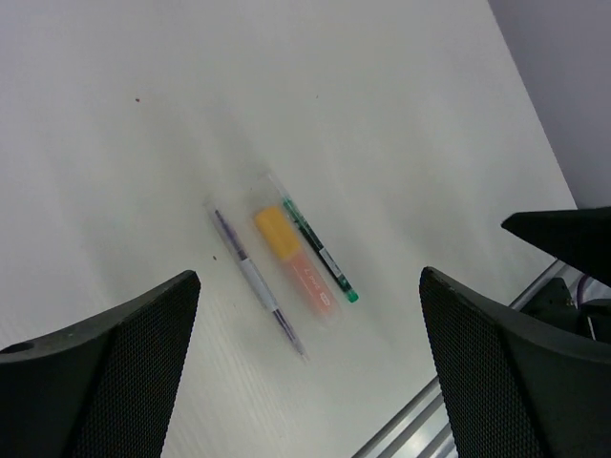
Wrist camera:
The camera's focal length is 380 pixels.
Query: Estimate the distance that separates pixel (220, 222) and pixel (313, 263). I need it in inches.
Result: A string stretched from pixel (220, 222) to pixel (313, 263) would measure 3.6in.
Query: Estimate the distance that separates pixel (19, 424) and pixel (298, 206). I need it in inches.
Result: A string stretched from pixel (19, 424) to pixel (298, 206) would measure 11.4in.
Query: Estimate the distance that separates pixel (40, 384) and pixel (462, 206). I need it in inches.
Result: A string stretched from pixel (40, 384) to pixel (462, 206) would measure 18.1in.
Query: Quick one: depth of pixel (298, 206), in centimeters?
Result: The depth of pixel (298, 206) is 34.3cm.
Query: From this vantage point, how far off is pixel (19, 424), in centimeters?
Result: The estimated depth of pixel (19, 424) from the camera is 6.0cm.
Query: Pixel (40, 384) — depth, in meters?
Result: The z-distance from the camera to pixel (40, 384) is 0.063m.
